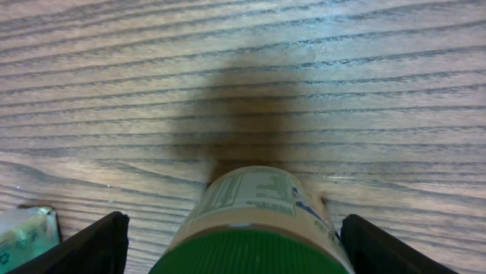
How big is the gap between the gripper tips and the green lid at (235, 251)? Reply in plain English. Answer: Straight-line range from the fingertips to the green lid at (235, 251): 3.5 centimetres.
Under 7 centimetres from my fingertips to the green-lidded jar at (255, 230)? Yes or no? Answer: yes
